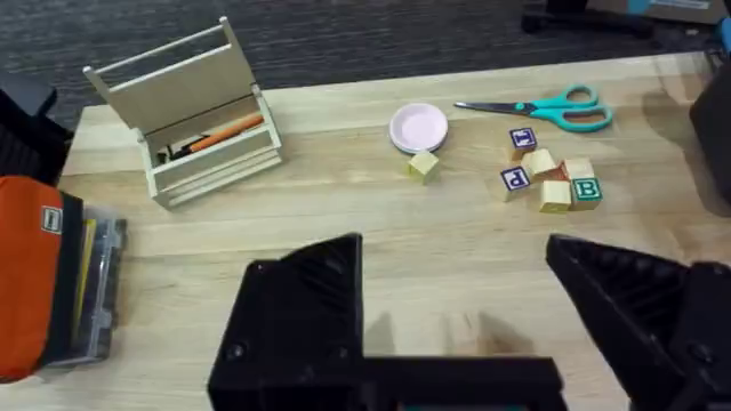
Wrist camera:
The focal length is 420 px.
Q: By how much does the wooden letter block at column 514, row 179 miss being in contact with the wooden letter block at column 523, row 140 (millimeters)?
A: approx. 28mm
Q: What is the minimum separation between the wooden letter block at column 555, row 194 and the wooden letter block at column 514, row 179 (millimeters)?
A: approx. 16mm
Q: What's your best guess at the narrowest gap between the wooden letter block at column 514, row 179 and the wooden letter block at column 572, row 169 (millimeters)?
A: approx. 45mm
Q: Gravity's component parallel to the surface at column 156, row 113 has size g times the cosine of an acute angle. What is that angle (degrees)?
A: approx. 8 deg
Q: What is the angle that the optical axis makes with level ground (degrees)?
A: approx. 63 deg
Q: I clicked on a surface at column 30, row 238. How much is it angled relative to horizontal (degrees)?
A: approx. 66 deg
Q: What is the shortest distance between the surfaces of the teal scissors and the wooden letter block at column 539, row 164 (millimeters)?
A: approx. 60mm
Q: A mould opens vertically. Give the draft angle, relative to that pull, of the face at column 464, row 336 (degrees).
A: approx. 88 deg
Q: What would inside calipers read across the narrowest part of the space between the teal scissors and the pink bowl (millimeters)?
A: approx. 24mm
